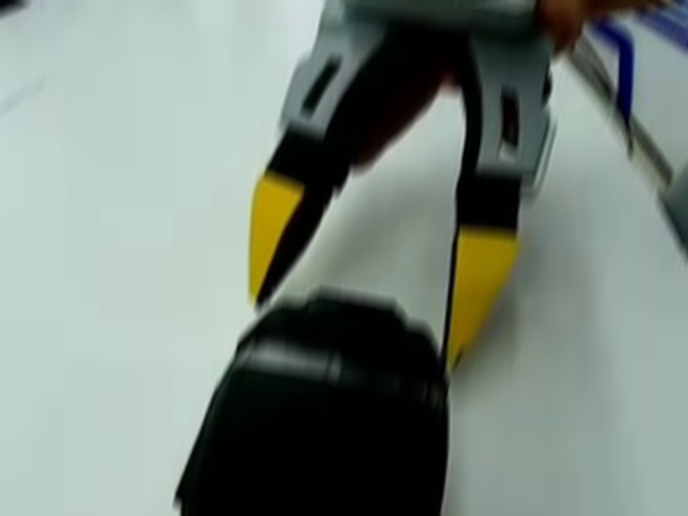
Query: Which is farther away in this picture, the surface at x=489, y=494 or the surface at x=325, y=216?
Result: The more distant is the surface at x=325, y=216.
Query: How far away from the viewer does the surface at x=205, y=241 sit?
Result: Roughly 24.0 cm from the viewpoint.
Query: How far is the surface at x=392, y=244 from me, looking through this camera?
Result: Around 24.9 cm.
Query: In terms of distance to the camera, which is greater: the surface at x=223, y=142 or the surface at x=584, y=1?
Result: The more distant is the surface at x=223, y=142.
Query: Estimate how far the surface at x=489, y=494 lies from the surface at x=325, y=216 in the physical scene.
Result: I'd say 16.4 cm.
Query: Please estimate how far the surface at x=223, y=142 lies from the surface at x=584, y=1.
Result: The distance is about 24.1 cm.
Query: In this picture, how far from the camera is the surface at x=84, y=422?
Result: 15.7 cm from the camera.
